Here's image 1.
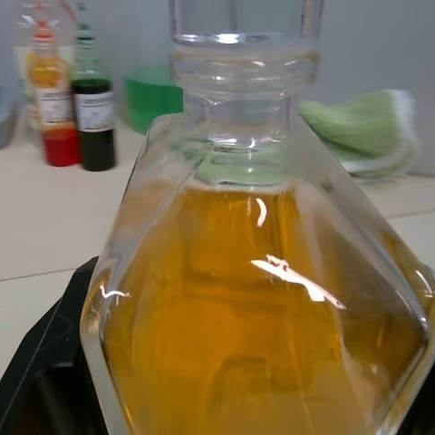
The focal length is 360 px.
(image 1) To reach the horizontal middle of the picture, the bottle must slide right.
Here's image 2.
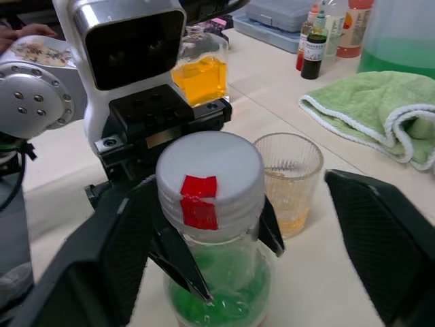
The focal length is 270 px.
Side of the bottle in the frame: right.
